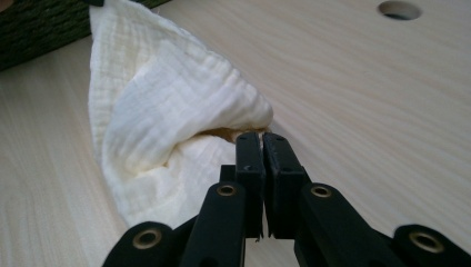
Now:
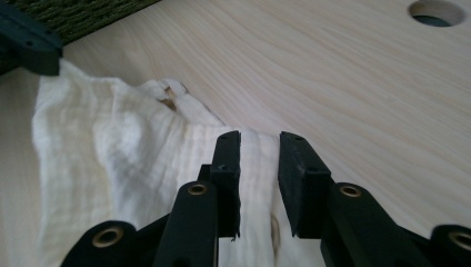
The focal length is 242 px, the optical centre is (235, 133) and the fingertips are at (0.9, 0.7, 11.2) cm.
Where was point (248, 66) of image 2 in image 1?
[249, 49]
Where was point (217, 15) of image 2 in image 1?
[221, 11]
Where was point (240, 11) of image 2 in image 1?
[240, 8]
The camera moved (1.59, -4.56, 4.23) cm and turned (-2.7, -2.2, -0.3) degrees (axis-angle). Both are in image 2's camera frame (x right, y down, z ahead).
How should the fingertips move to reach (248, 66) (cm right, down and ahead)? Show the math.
Match in image 1: (249, 49)
Lens distortion: small
Corrected for the turn = (249, 49) rotated by (2.7, 2.2, 0.3) degrees = (259, 36)
Parallax in y = 36 - 66 = -30 px
Pixels from centre = 36 - 133 = -97 px
Depth = (focal length * move down - pixels from centre * move ahead) / parallax = (242 * (-4.56) - (-97) * 4.23) / (-30) = (-1103.52 - (-410.31)) / (-30) = -693.21 / (-30) = 23.1 cm
Right of the camera = (x - centre x) * depth / focal length = (248 - 235) * 23.1 / 242 = 1.2 cm
Down from the camera = (y - centre y) * depth / focal length = (66 - 133) * 23.1 / 242 = -6.4 cm
Offset = (right, down, depth) - fingertips = (1.2, -6.4, 23.1) - (0.9, 0.7, 11.2) = (0.3, -7.1, 11.9) cm
Would closing now pinch that exact spot? no
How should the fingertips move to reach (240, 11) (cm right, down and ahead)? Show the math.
Match in image 1: (240, 8)
Lens distortion: small
Corrected for the turn = (240, 8) rotated by (2.7, 2.2, 0.3) degrees = (250, -7)
Parallax in y = -7 - 11 = -18 px
Pixels from centre = -7 - 133 = -140 px
Depth = (focal length * move down - pixels from centre * move ahead) / parallax = (242 * (-4.56) - (-140) * 4.23) / (-18) = (-1103.52 - (-592.2)) / (-18) = -511.32 / (-18) = 28.4 cm
Right of the camera = (x - centre x) * depth / focal length = (240 - 235) * 28.4 / 242 = 0.6 cm
Down from the camera = (y - centre y) * depth / focal length = (11 - 133) * 28.4 / 242 = -14.3 cm
Offset = (right, down, depth) - fingertips = (0.6, -14.3, 28.4) - (0.9, 0.7, 11.2) = (-0.3, -15.0, 17.2) cm
Would closing now pinch that exact spot? no
